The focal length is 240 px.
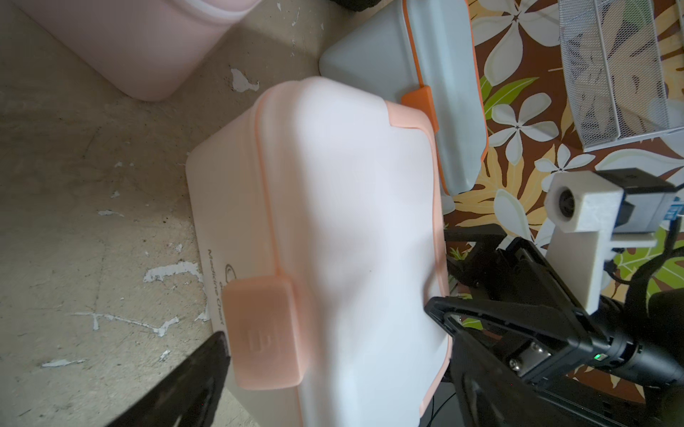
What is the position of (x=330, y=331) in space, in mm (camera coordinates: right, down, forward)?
(-5, 50, 107)

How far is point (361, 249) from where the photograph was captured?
12.0cm

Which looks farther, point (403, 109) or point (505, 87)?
point (505, 87)

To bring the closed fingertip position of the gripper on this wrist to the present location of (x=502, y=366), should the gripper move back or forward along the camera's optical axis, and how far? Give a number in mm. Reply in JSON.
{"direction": "back", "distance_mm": 20}

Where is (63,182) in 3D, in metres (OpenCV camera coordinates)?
(-0.174, -0.017, 0.150)

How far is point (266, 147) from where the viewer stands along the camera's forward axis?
0.337ft

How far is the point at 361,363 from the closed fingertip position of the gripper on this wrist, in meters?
0.032

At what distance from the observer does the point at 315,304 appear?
10.5cm

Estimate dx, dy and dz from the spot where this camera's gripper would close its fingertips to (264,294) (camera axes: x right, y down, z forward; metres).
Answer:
(-0.032, -0.018, 0.005)

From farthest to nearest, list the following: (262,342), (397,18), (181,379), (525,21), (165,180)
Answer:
(525,21) > (397,18) > (165,180) > (262,342) > (181,379)

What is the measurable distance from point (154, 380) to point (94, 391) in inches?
1.28

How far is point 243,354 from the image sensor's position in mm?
101

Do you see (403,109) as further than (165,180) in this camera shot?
No

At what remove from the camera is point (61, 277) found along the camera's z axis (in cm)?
14.8

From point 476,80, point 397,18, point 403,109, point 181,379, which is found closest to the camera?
point 181,379

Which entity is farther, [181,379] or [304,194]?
[304,194]

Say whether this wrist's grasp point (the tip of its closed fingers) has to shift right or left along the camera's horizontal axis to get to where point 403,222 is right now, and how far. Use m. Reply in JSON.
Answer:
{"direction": "right", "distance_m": 0.039}

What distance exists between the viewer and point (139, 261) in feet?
0.577

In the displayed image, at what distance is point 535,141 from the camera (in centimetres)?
56.0

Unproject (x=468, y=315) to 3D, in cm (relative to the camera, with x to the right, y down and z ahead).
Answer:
(8.6, 6.6, 16.1)

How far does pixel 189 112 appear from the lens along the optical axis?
0.204m

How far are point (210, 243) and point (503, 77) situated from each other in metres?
0.725

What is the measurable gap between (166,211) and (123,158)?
1.73 inches

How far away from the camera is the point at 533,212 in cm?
57.8

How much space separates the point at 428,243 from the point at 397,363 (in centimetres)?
8.0

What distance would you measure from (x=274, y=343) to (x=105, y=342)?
0.483 ft

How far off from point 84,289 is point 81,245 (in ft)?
0.088
